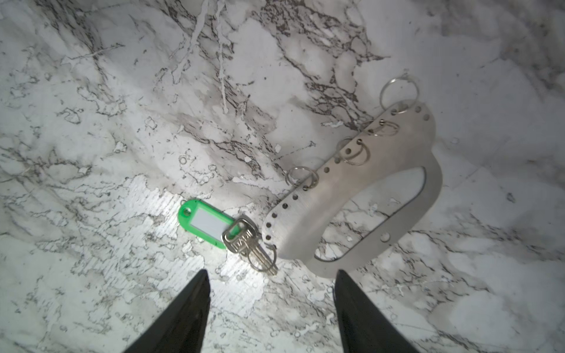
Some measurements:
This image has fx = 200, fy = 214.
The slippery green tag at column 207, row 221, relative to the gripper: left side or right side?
left
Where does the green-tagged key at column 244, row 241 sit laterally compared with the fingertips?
left: 0.022 m
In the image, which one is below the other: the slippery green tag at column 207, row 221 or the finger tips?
the finger tips
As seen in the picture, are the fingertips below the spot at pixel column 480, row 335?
no
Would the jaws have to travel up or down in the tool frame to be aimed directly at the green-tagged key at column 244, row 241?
down
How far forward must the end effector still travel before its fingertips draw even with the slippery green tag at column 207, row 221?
0.057 m
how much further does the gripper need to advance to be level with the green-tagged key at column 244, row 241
0.054 m
